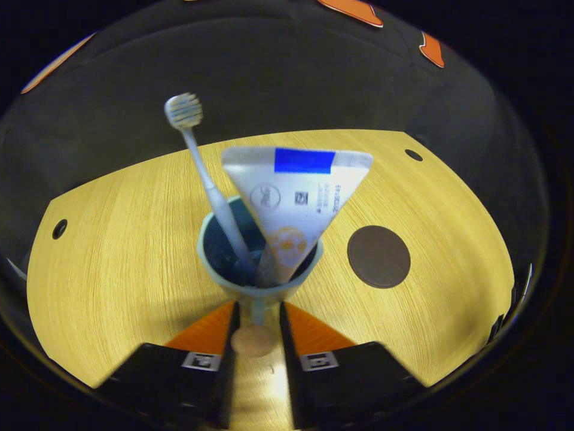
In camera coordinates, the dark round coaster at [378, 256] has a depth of 23 cm.
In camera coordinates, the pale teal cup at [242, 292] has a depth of 11 cm.
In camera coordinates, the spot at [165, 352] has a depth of 6 cm.
